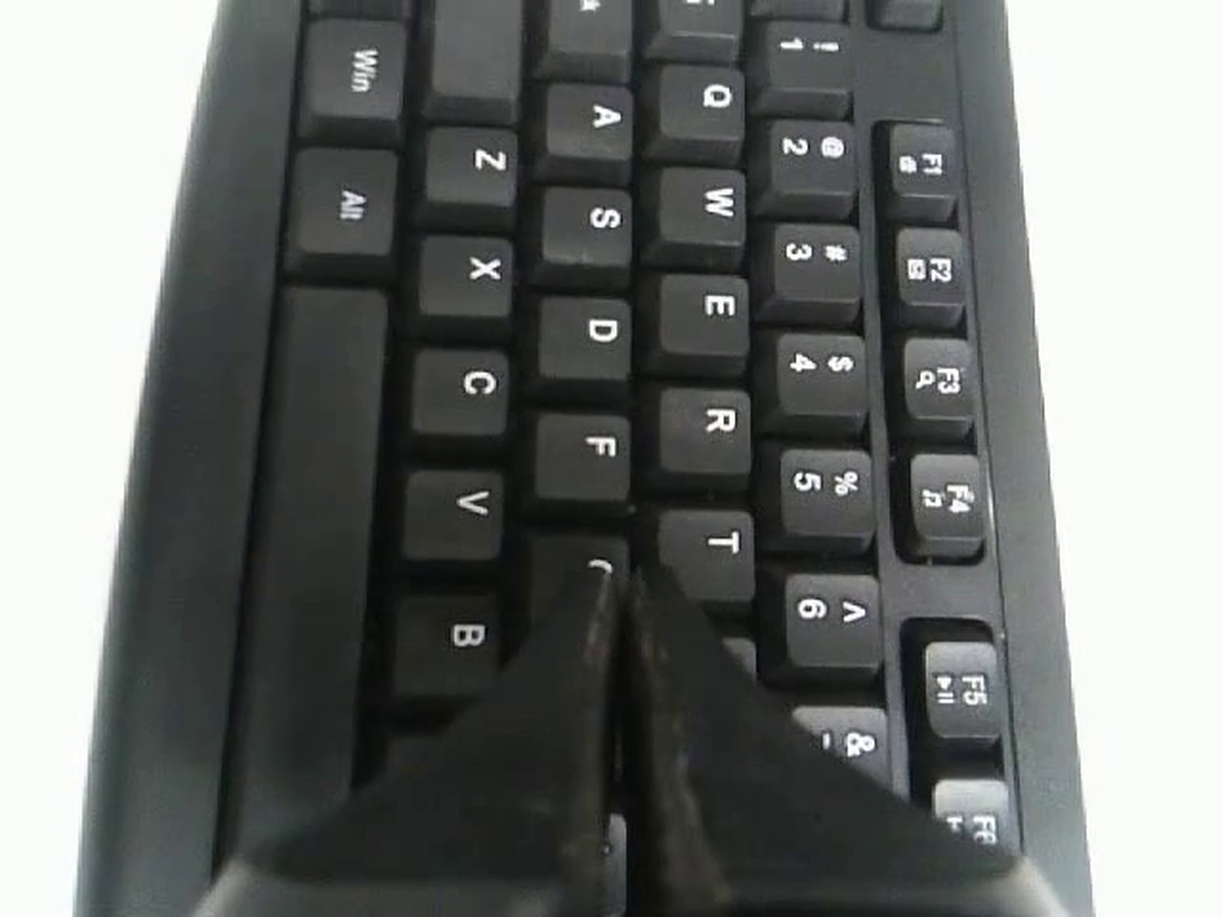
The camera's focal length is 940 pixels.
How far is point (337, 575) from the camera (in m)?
0.14
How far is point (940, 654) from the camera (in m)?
0.14
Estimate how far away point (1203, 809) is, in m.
0.16
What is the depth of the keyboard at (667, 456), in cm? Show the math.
Actual size ≈ 14.2 cm
Endpoints: (133, 458), (1044, 456)
Size in pixels = √((1044 − 133)² + (458 − 456)²) = 911 px
Depth = focal length × actual size ÷ size in pixels = 940 × 14.2 ÷ 911 = 14.7 cm
